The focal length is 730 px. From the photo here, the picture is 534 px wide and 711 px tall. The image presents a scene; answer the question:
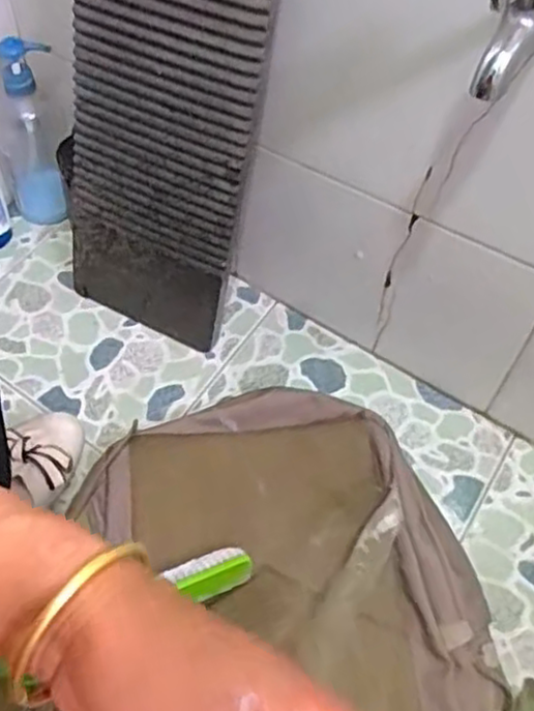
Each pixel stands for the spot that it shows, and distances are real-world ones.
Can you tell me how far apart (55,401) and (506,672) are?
510mm

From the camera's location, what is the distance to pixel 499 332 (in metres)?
0.726

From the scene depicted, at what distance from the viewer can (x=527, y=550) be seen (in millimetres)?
764

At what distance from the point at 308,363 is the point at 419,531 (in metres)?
0.243

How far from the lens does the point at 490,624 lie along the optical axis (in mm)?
714

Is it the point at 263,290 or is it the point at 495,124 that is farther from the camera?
the point at 263,290

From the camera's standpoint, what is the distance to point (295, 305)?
2.935 feet

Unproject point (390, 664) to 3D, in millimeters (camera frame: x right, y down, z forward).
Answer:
(104, 265, 683)

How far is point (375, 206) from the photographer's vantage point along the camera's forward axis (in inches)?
27.21

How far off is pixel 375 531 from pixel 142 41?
0.463 metres

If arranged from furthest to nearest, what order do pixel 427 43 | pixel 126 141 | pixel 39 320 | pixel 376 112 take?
pixel 39 320, pixel 126 141, pixel 376 112, pixel 427 43

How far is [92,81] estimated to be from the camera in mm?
664

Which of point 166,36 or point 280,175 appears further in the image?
point 280,175

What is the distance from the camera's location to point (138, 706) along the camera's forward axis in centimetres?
21.5

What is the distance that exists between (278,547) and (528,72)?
0.476m

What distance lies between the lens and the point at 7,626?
0.241m

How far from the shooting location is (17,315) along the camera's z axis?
86.2 centimetres

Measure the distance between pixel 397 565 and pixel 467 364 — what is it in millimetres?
226

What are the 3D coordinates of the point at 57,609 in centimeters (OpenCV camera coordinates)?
(-6.5, 7.8, 22.9)

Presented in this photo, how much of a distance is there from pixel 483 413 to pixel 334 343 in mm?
177

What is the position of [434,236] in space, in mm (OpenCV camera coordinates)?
(151, -110, 674)

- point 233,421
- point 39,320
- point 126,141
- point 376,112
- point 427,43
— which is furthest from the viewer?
point 39,320

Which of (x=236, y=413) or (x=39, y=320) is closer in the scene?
(x=236, y=413)
